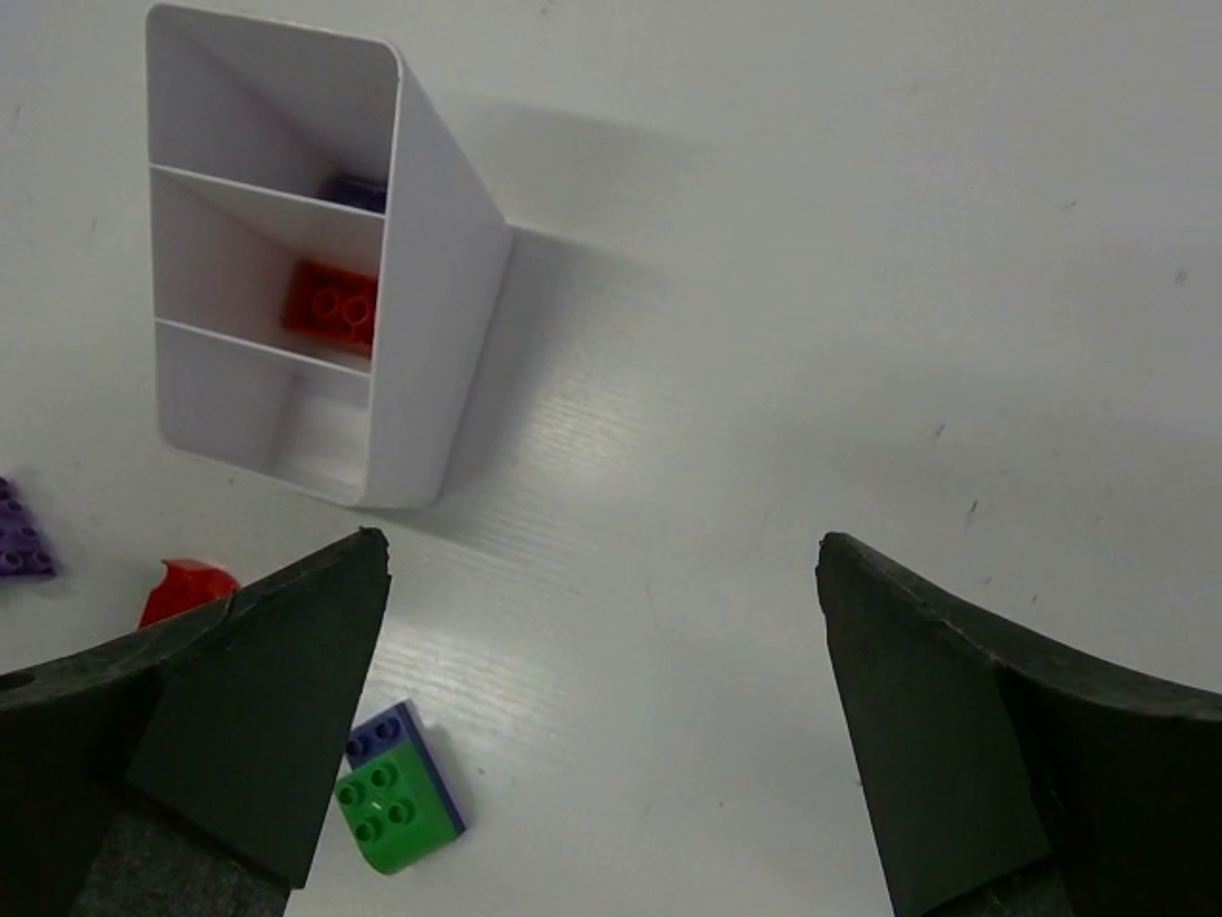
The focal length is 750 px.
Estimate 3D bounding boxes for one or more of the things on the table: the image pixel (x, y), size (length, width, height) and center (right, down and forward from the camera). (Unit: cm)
- white compartment box: [275, 146]; [15.1, 9.9, 12.7]; [-11.5, -6.0, 30.1] cm

